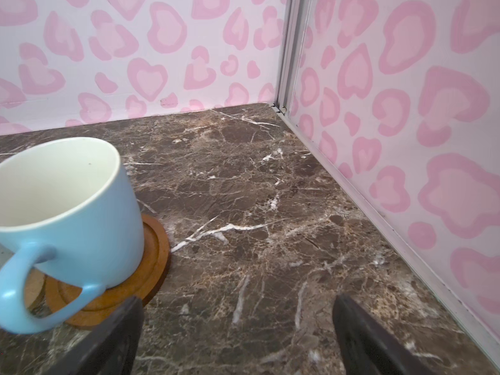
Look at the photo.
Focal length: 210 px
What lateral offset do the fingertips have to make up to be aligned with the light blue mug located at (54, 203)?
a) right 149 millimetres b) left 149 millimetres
b)
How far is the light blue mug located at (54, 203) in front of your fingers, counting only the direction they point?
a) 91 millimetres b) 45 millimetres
a)
